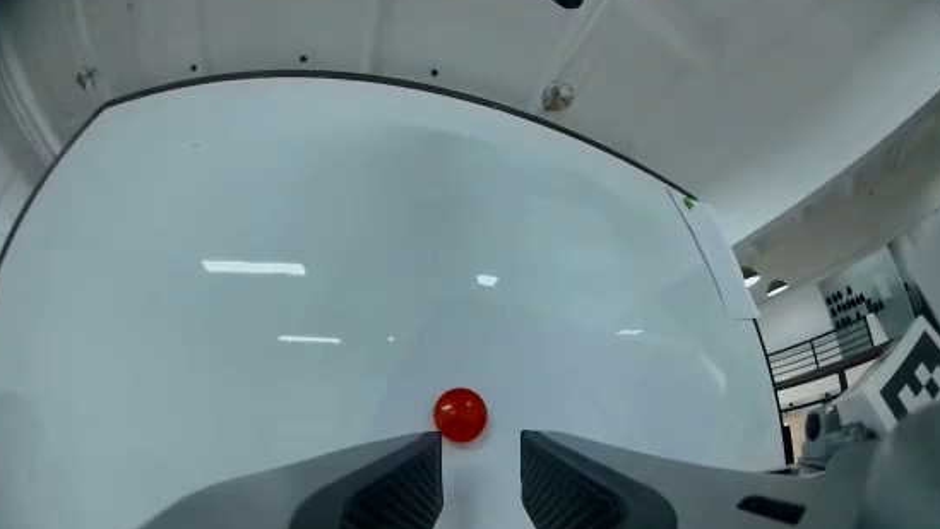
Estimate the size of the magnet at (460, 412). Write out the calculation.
True span ~ 3.2 cm
Opposite edges: (460, 387), (460, 444)
Span in pixels = 444 - 387 = 57 px
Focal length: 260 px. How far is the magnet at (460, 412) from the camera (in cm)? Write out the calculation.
Depth = focal length * true span / span in pixels = 260 * 3.2 / 57 = 14.6 cm
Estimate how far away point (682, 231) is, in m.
0.386
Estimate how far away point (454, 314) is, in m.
0.169
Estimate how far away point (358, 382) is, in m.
0.132
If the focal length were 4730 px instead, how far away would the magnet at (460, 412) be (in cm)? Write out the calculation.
Depth = focal length * true span / span in pixels = 4730 * 3.2 / 57 = 265.5 cm
